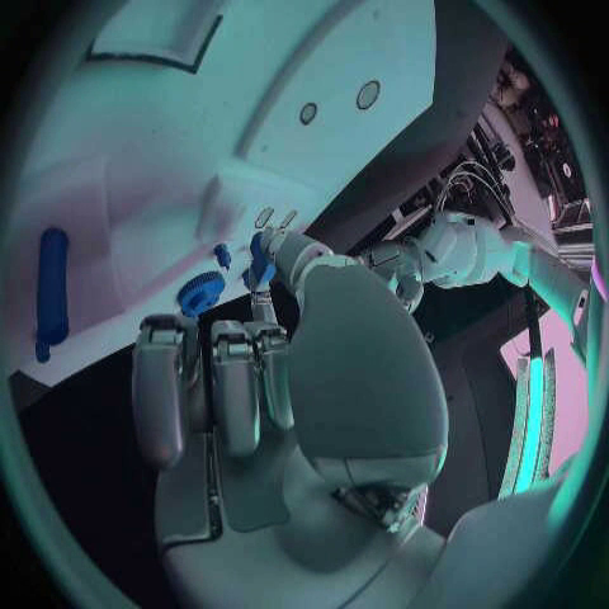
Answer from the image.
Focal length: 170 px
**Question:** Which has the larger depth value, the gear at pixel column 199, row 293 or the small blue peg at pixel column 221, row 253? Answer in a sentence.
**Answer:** For the gear at pixel column 199, row 293 versus the small blue peg at pixel column 221, row 253, the deeper object is the gear.

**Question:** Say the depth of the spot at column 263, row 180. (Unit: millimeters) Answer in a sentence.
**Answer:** The camera is separated from the spot at column 263, row 180 by 112 millimeters.

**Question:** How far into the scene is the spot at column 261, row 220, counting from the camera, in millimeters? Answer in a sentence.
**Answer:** The image puts the spot at column 261, row 220 at a depth of 149 millimeters.

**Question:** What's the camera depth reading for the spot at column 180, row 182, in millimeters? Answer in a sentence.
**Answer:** The image puts the spot at column 180, row 182 at a depth of 74 millimeters.

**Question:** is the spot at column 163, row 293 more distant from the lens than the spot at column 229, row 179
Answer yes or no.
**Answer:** Yes.

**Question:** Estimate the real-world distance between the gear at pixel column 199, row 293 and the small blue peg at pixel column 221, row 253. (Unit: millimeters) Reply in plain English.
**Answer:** Straight-line distance, the gear at pixel column 199, row 293 to the small blue peg at pixel column 221, row 253: 56 millimeters.

